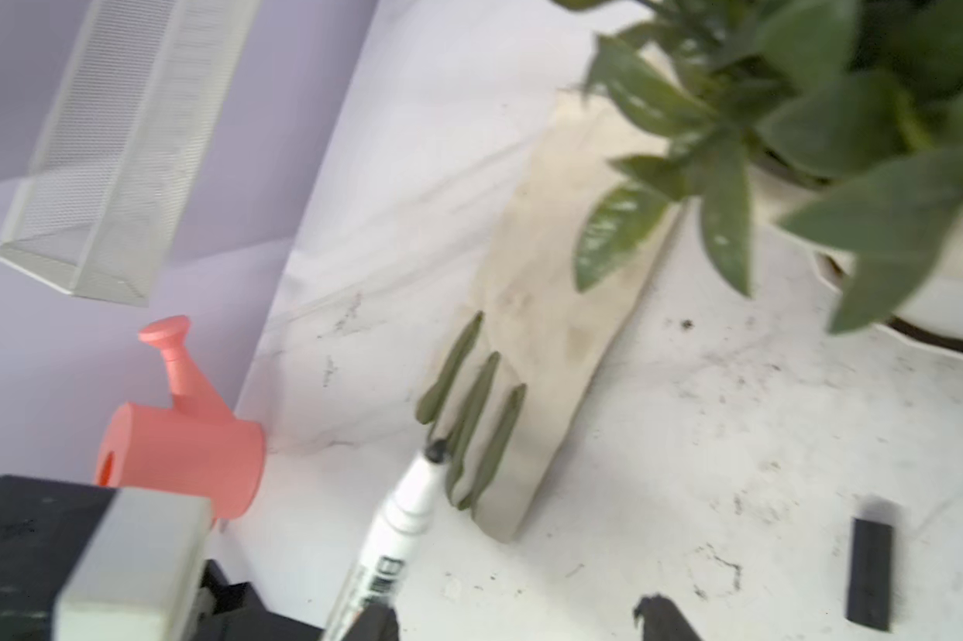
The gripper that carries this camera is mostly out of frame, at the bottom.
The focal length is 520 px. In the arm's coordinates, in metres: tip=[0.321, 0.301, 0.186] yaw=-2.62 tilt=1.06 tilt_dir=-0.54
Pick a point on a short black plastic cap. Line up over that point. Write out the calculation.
Short black plastic cap: at (871, 574)
Spot straight below the gripper: (777, 587)
Offset right in the picture ≈ 0.035 m
Offset up in the picture ≈ 0.005 m
Picture right, in the arm's axes = (cos(yaw), sin(yaw)) = (cos(-2.62), sin(-2.62)) = (-0.867, -0.498)
Picture up, in the arm's axes = (-sin(yaw), cos(yaw)) = (0.498, -0.867)
Move = offset right × picture right + offset up × picture up = 0.035 × (-0.867, -0.498) + 0.005 × (0.498, -0.867) = (-0.028, -0.022) m
Goal = tip + move = (0.321, 0.301) + (-0.028, -0.022) = (0.293, 0.279) m
Distance to move = √((-0.028)² + (-0.022)²) = 0.036 m
Lined up already (within 0.02 m)? 0.036 ≥ 0.02, so no
